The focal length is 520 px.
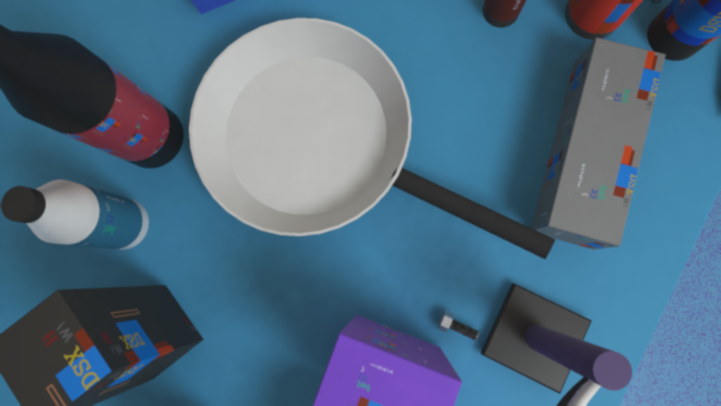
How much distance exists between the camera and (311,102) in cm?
60.2

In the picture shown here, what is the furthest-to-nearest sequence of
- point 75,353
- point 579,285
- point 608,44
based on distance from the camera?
point 579,285 → point 608,44 → point 75,353

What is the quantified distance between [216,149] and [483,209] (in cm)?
30.0

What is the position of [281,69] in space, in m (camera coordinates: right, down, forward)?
(-0.093, -0.156, 0.609)

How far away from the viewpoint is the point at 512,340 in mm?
541

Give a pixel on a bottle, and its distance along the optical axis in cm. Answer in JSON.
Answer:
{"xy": [77, 215], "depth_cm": 47.2}

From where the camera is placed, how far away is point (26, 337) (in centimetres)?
39.3

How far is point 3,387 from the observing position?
58.3 centimetres

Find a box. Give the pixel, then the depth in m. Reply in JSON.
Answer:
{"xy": [93, 344], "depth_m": 0.390}

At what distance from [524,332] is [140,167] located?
0.467 m

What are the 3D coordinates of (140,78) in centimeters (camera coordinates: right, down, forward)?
(-26.3, -14.9, 62.3)

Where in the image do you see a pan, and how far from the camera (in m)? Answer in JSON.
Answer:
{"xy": [315, 134], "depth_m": 0.596}

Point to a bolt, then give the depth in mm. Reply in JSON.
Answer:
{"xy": [456, 325], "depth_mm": 547}

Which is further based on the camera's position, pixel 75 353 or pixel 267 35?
pixel 267 35

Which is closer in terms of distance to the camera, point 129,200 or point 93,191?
point 93,191

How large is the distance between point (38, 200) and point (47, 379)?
0.480 feet

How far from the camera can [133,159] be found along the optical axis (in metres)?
0.562

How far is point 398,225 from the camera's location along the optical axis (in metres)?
0.580

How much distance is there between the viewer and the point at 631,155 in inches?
19.95

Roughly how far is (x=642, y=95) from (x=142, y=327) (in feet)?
1.725

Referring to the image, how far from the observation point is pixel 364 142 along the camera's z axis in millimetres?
591
